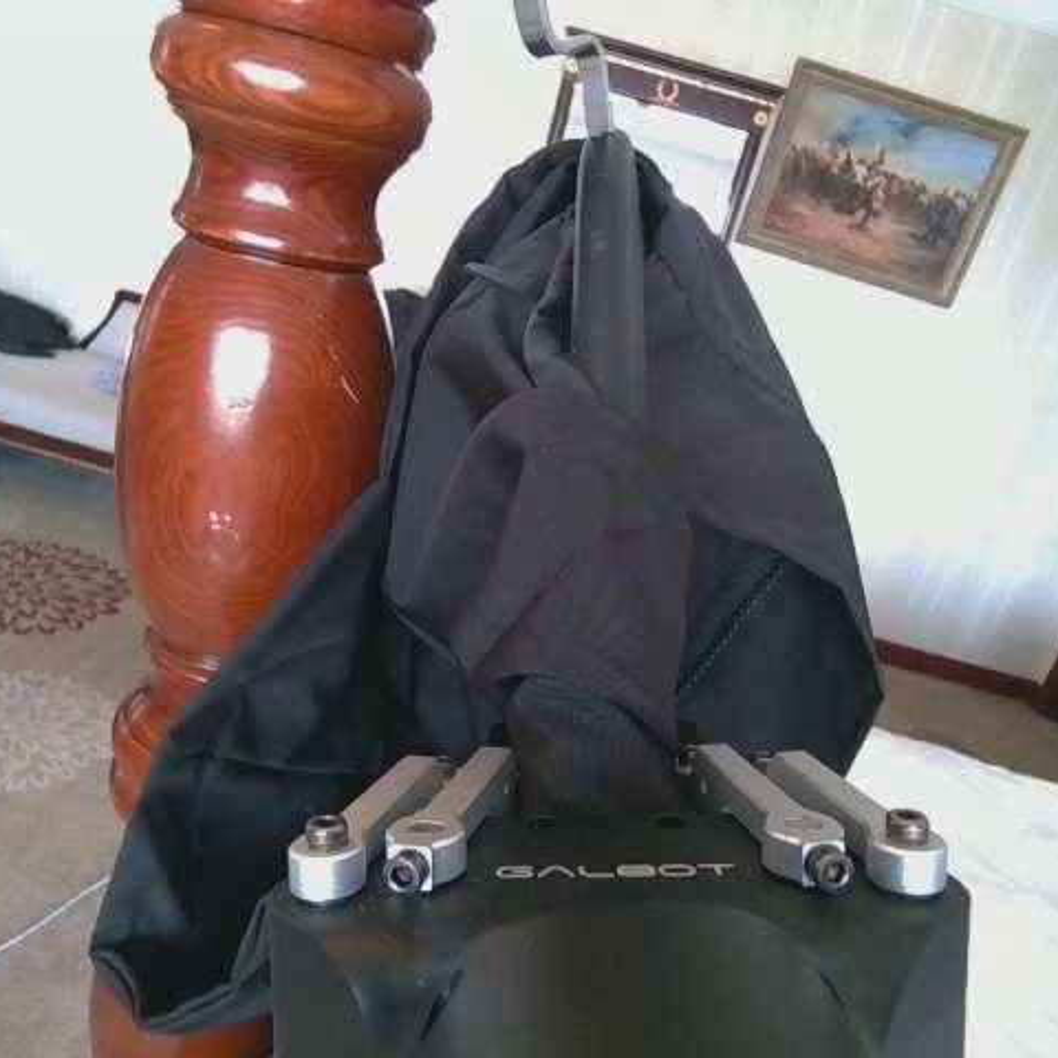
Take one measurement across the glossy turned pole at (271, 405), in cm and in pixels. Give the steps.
Physical size ≈ 7.5 cm
Edges: (124, 392), (383, 416)
Apparent size = √((383 - 124)² + (416 - 392)²) = 260 px
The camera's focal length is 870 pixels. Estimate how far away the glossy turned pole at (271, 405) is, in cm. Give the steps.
Distance = focal length × physical size / apparent size = 870 × 7.5 / 260 = 25.1 cm
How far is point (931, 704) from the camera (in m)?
3.381
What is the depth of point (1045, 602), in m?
3.512
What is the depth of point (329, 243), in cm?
24.3
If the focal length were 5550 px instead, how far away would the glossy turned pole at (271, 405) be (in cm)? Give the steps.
Distance = focal length × physical size / apparent size = 5550 × 7.5 / 260 = 160.1 cm
